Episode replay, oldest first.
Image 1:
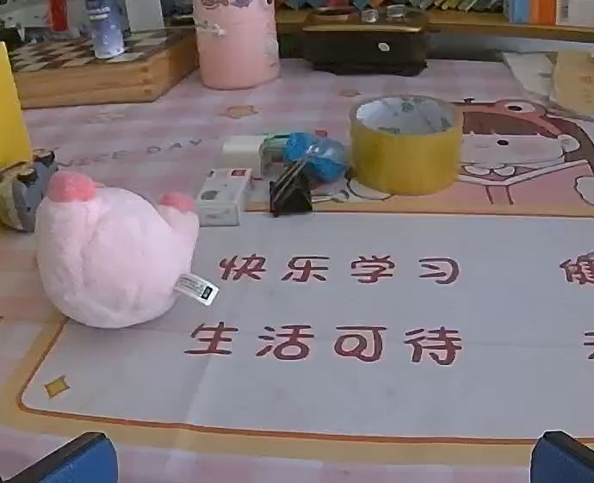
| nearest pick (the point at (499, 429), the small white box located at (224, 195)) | the point at (499, 429) |
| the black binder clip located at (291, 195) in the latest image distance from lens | 413 mm |
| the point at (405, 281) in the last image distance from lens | 348 mm |
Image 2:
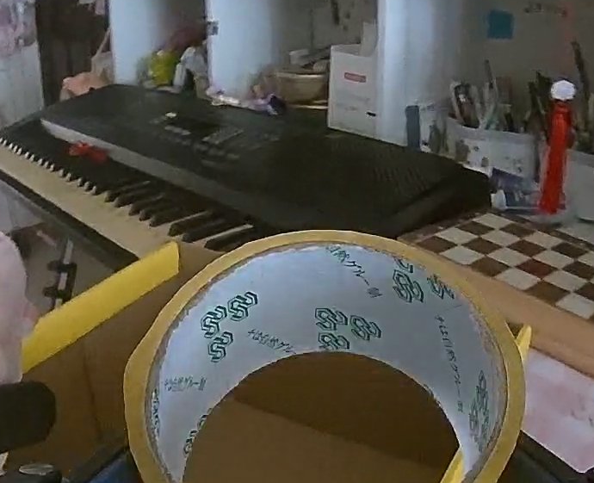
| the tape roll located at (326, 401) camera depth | 403 mm |
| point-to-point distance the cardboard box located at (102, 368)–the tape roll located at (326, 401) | 143 mm |
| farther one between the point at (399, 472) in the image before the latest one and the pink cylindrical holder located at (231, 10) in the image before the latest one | the pink cylindrical holder located at (231, 10) in the image before the latest one |
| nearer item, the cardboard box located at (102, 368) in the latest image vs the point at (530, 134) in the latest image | the cardboard box located at (102, 368) in the latest image |
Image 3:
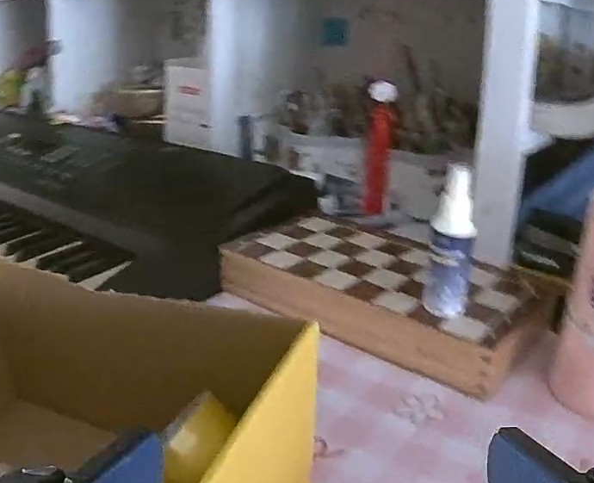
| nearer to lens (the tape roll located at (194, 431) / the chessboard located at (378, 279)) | the tape roll |
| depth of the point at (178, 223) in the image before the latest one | 730 mm |
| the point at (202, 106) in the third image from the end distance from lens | 620 mm |
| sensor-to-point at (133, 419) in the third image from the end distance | 276 mm |
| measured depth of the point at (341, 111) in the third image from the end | 573 mm |
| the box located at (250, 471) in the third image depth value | 265 mm |
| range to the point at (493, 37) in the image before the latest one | 922 mm |
